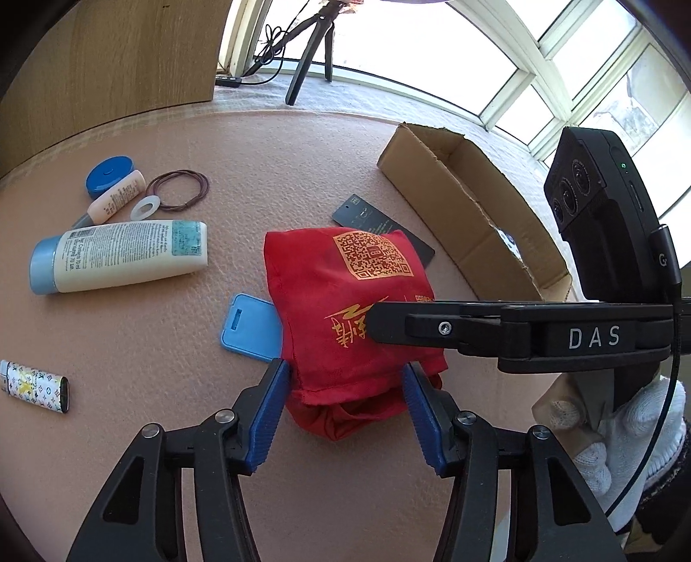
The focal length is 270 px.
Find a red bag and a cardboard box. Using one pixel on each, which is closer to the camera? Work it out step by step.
Red bag: pixel (324, 276), depth ~ 13.1 cm
Cardboard box: pixel (466, 202), depth ~ 21.7 cm
Depths: 13.1 < 21.7
Answer: red bag
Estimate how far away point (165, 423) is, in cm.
10.9
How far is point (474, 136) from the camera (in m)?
0.62
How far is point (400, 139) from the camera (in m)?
0.24
